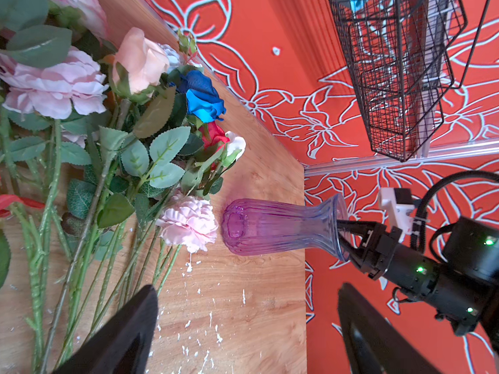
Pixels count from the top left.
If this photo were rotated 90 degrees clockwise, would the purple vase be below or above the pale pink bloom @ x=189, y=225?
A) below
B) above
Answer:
A)
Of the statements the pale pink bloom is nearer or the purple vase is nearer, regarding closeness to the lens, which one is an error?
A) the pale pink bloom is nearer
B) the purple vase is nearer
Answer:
B)
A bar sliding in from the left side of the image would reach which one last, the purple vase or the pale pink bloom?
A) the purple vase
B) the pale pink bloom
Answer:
A)
